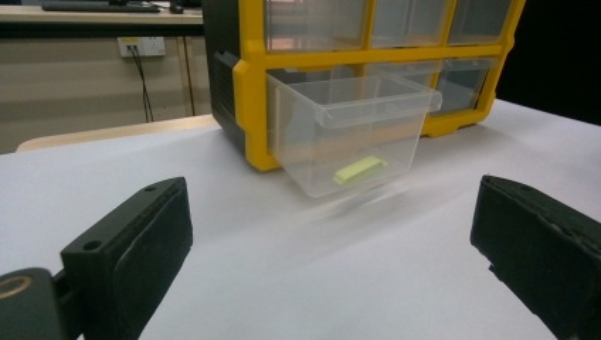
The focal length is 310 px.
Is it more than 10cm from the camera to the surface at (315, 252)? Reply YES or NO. YES
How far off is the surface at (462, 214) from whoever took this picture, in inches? about 11.1in
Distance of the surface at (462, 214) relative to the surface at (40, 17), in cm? about 117.8cm
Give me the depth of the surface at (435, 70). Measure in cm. about 37.8cm
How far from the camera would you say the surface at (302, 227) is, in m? about 0.256m
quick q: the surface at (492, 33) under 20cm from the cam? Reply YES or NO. NO
